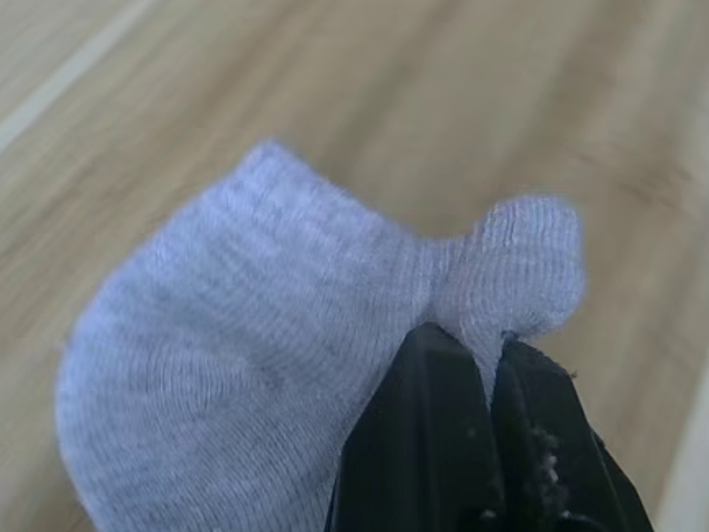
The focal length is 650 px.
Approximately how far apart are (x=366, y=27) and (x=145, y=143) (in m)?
0.07

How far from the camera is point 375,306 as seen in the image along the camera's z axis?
0.319 feet

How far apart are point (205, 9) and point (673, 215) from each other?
0.14 m

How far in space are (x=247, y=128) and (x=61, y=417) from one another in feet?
0.32

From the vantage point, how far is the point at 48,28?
18.0 cm

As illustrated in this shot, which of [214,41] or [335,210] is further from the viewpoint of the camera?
[214,41]

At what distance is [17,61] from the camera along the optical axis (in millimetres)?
174

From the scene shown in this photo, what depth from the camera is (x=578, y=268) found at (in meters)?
0.10

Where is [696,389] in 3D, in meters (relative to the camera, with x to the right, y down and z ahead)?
(0.076, 0.027, 0.136)

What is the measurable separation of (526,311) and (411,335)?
19 millimetres

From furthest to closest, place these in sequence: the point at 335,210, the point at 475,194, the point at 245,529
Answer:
the point at 475,194
the point at 335,210
the point at 245,529

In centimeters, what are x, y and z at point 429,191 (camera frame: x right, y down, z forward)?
(1.8, -1.8, 15.9)

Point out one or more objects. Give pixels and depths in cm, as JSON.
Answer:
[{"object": "light grey sock", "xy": [212, 412], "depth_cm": 8.6}]

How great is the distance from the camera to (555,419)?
0.07 metres

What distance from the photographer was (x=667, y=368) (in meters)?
0.14

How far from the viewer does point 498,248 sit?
0.10 meters

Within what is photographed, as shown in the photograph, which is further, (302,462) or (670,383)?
(670,383)

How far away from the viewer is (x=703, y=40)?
0.623 ft
